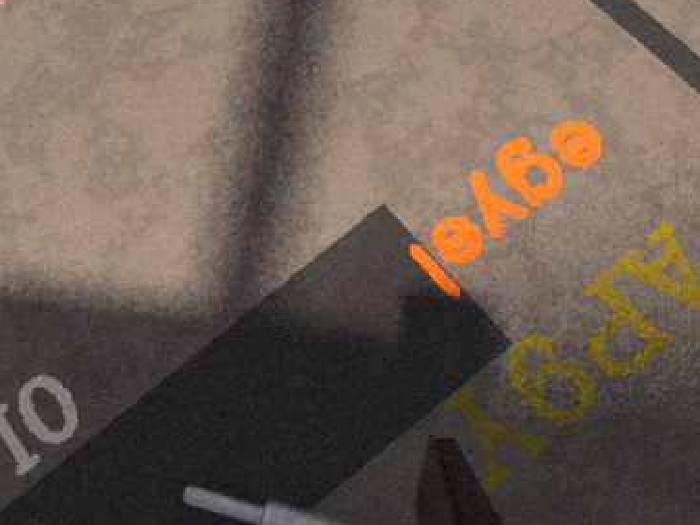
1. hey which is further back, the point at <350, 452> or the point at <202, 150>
the point at <202, 150>
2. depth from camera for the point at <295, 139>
~17.5 centimetres
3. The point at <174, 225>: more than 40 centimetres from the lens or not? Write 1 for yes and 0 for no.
0
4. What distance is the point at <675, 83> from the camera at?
~17.4 centimetres
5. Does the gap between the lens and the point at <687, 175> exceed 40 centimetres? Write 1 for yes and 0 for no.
0
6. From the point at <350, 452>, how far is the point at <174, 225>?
~6.7 centimetres
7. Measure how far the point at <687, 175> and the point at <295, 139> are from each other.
~8.7 centimetres
